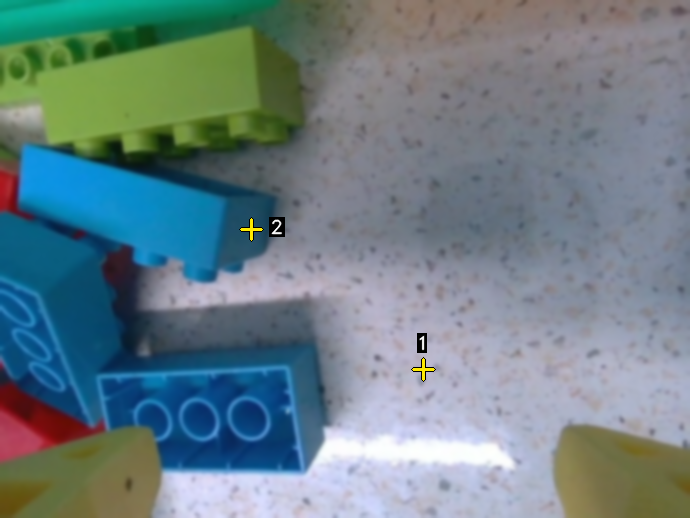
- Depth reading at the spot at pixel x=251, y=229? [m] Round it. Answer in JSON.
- {"result_m": 0.14}
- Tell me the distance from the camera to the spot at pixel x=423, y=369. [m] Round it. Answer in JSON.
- {"result_m": 0.14}
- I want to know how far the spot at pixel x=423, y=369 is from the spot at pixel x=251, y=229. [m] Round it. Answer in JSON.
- {"result_m": 0.07}
